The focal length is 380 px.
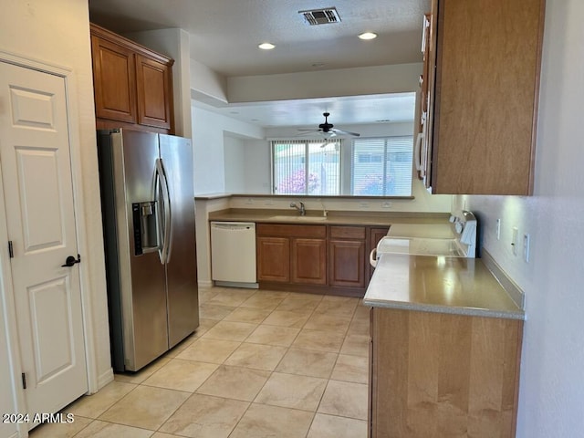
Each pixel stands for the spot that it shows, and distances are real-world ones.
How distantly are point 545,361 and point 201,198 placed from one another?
4.06 m

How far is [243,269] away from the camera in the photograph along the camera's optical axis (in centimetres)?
477

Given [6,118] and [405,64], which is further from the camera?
[405,64]

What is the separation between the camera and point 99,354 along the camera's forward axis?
257cm

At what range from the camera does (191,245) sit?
3.29 meters

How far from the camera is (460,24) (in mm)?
1500

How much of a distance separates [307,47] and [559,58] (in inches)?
109

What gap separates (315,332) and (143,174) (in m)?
2.00

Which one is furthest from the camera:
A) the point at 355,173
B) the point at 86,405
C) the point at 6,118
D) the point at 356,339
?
the point at 355,173

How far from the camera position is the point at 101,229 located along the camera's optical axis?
8.32 feet

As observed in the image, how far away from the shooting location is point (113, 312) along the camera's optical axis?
2707mm

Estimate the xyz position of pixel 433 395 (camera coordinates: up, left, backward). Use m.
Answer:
(-0.77, -0.62, -1.68)

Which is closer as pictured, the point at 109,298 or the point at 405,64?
the point at 109,298

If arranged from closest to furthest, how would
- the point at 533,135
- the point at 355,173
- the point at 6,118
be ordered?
the point at 533,135 → the point at 6,118 → the point at 355,173

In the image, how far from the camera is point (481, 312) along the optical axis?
1.59 metres

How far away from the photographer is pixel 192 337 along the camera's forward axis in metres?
3.41

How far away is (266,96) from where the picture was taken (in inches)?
186

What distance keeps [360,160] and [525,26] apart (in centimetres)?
838

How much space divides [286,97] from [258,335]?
280cm

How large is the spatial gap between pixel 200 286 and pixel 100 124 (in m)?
2.77

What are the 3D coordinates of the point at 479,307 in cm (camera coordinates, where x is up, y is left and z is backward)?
(-37, -79, -161)

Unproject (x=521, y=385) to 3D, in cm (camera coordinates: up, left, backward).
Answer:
(-68, -93, -156)
